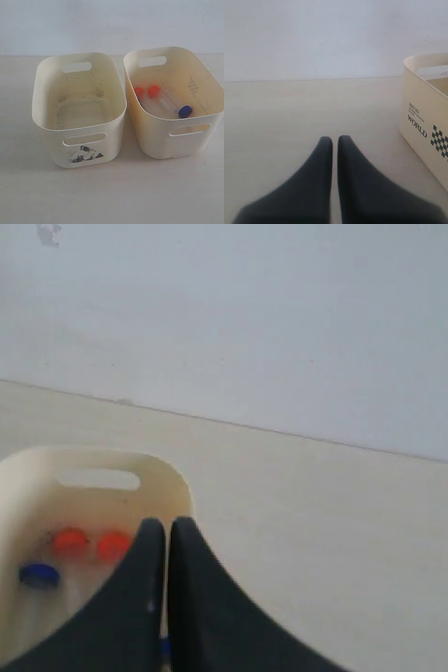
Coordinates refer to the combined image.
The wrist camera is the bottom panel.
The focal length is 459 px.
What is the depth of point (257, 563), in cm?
48.8
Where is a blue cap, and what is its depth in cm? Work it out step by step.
Location: (38, 574)
Opposite edges: (19, 576), (59, 576)
Size in pixels = 59 − 19 = 40 px
Actual size ≈ 3.9 cm
Depth = focal length × actual size ÷ size in pixels = 459 × 3.9 ÷ 40 = 44.8 cm
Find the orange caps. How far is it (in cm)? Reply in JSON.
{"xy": [69, 542], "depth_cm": 48.1}
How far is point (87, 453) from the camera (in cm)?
41.1
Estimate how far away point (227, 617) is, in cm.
7.3
